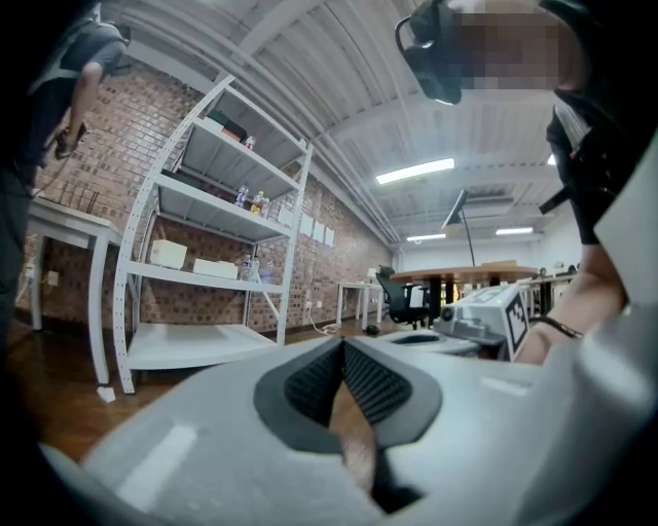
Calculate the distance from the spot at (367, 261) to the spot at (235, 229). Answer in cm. ~284.0 centimetres.
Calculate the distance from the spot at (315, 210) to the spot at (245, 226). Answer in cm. ~128.8 centimetres.
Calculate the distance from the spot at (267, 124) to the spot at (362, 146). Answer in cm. ~172.3 centimetres.
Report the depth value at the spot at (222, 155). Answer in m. ~0.800 metres.
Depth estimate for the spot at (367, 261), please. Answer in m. ~3.456 metres.
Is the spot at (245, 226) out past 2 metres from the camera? No.
